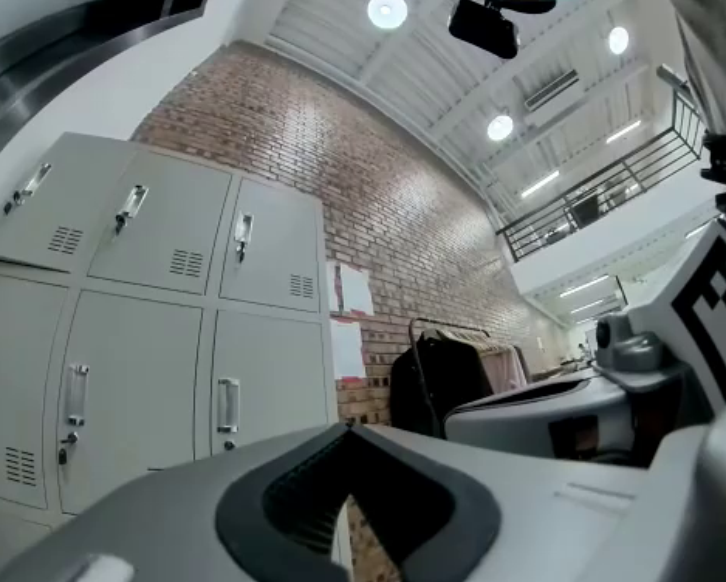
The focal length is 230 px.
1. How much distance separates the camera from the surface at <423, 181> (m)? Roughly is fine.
3.04 metres
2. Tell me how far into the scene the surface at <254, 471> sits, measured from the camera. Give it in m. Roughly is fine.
0.06 metres
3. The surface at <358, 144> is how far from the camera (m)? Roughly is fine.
2.33 metres
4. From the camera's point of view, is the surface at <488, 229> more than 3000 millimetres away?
Yes
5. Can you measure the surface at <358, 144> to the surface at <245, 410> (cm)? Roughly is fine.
267 centimetres
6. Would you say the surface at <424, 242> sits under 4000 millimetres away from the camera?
Yes
